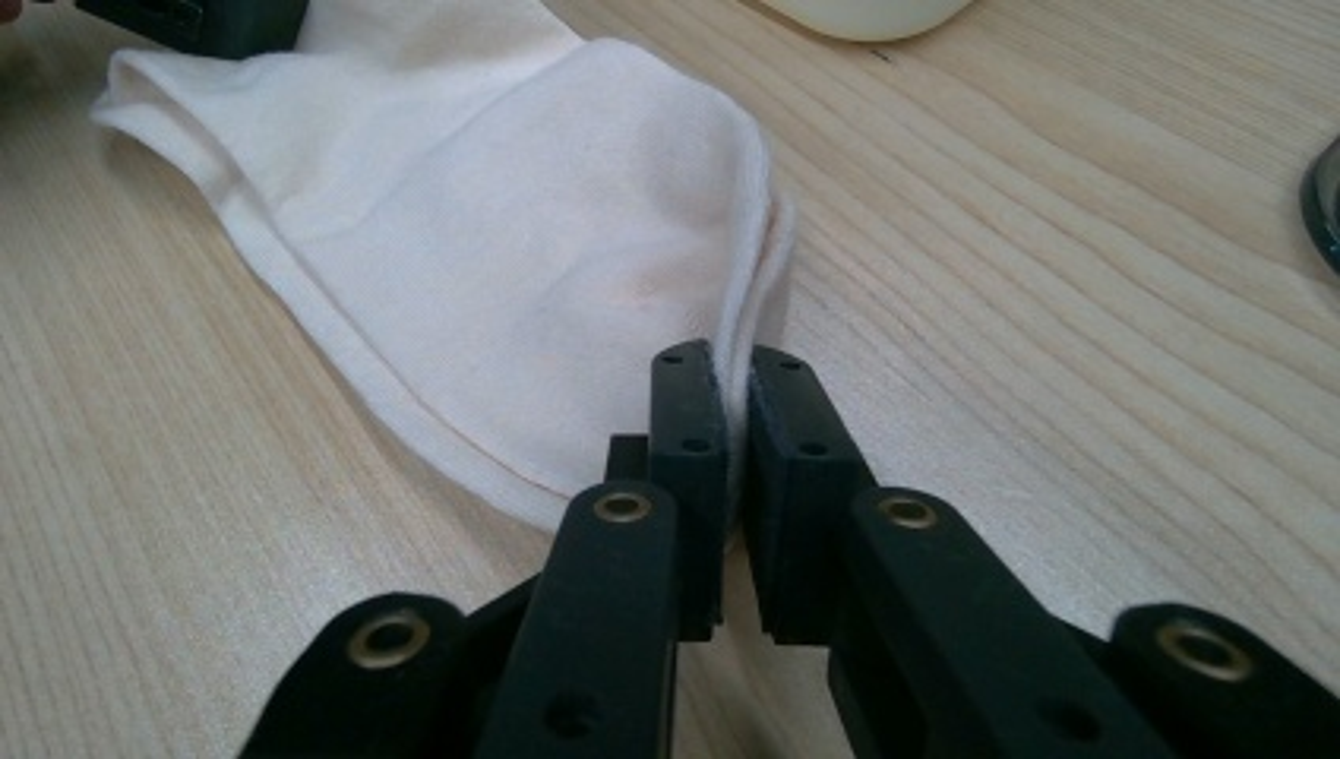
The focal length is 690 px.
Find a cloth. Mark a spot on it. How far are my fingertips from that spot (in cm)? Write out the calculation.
Where the fingertips would meet: pixel (723, 419), depth ≈ 11.2 cm
Cloth: pixel (485, 188), depth ≈ 13.1 cm
Ahead = object depth − fingertip depth = 13.1 − 11.2 = 1.9 cm
Right of the fingertips ≈ -4.4 cm
Down from the fingertips ≈ -4.3 cm
Total distance = √(ahead² + right² + down²) = √(1.9² + (-4.4)² + (-4.3)²) = 6.4 cm
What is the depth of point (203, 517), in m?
0.115
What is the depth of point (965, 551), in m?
0.064
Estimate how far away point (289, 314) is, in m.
0.128
